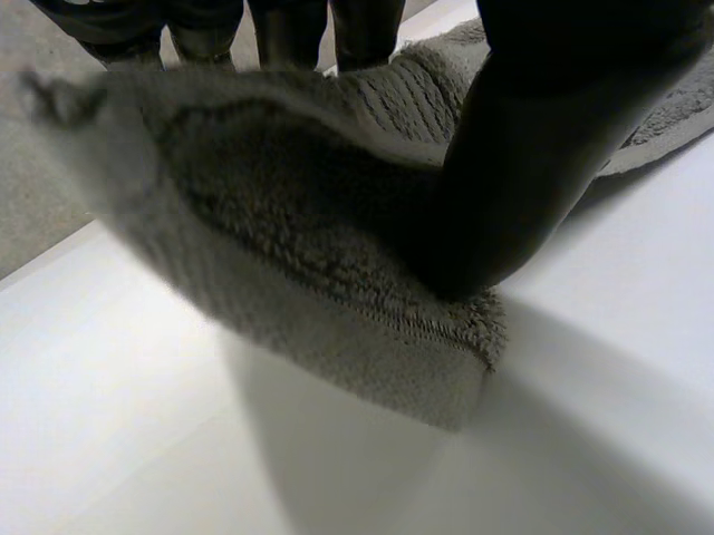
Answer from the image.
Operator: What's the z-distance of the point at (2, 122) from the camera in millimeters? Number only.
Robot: 521
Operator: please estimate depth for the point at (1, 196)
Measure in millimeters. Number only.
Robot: 543
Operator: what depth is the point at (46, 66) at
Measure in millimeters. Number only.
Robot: 524
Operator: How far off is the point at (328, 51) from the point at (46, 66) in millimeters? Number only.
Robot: 374
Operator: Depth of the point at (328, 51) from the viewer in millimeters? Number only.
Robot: 673
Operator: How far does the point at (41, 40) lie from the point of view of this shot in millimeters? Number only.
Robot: 514
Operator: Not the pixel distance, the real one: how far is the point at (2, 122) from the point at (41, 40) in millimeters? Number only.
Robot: 108
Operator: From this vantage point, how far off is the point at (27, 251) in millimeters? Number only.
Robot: 573
